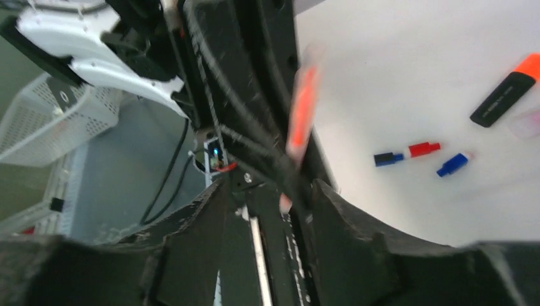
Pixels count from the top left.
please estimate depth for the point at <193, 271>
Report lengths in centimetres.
That's 7.9 centimetres.
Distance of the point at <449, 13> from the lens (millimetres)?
Close to 410 millimetres.
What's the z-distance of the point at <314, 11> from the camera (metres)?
I'd say 0.540 metres.
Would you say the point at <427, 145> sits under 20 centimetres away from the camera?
No.
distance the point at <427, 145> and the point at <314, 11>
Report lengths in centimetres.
Approximately 35.7 centimetres.
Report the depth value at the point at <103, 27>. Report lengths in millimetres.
277 millimetres or so.
